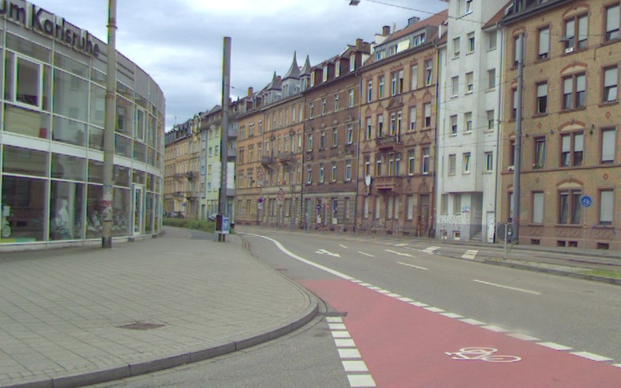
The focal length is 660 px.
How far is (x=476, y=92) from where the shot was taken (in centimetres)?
4567

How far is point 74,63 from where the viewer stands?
24.4 meters

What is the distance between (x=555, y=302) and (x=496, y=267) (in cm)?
699

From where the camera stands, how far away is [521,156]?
41933 mm

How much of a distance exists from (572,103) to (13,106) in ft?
99.1

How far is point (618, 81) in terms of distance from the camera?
35274 mm

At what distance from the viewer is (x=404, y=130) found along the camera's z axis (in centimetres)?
5491

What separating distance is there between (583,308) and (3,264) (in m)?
12.3

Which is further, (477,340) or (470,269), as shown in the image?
(470,269)

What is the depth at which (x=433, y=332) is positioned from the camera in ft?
28.5

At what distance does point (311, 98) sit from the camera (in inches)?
2853

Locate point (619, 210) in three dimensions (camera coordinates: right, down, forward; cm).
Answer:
(1679, 85, 3477)

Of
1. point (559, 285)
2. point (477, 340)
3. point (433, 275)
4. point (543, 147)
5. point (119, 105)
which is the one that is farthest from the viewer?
point (543, 147)

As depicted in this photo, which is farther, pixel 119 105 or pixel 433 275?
pixel 119 105

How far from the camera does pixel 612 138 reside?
35397 millimetres

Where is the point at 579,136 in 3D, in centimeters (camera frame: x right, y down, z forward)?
(1567, -321, 3757)

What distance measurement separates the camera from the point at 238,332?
8250 millimetres

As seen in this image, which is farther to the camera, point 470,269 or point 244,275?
point 470,269

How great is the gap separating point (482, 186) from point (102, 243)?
29.7m

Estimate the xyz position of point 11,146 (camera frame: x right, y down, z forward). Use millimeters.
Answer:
(-9152, -1388, 20988)

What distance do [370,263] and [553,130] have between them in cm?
2441

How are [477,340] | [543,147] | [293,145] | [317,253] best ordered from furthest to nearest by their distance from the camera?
[293,145]
[543,147]
[317,253]
[477,340]

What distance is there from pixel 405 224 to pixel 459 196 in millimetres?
7451
